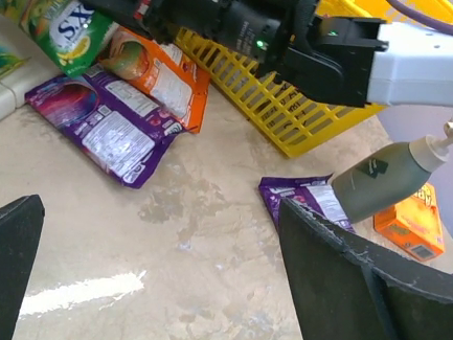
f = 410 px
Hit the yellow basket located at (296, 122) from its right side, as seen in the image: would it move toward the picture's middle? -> yes
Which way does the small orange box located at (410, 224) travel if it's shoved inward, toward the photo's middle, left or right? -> left
